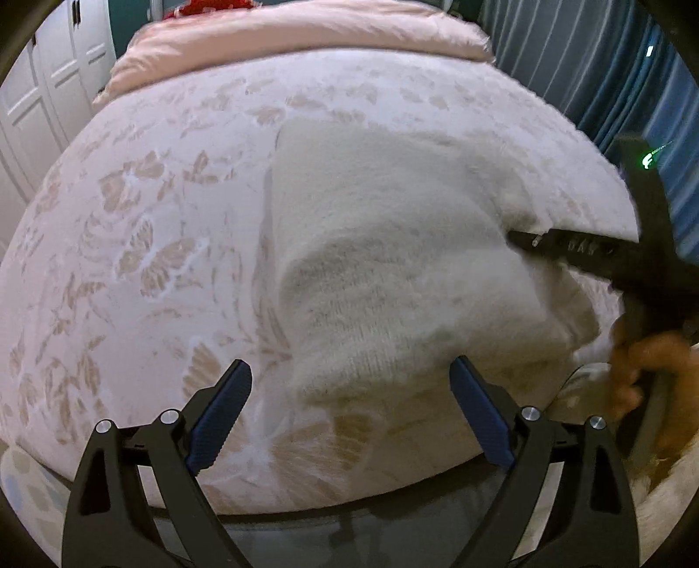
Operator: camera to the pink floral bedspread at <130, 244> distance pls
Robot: 201 mm
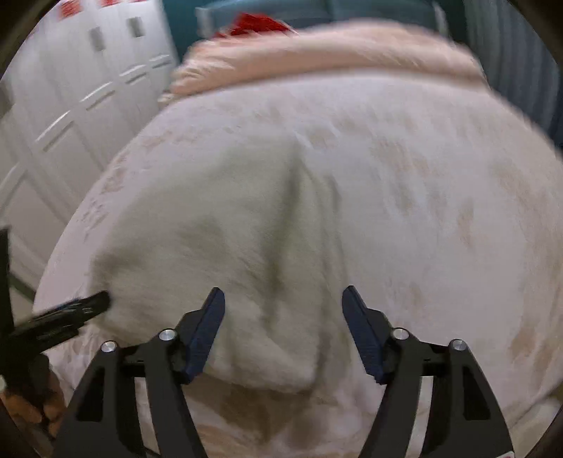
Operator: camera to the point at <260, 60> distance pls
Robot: 630 mm
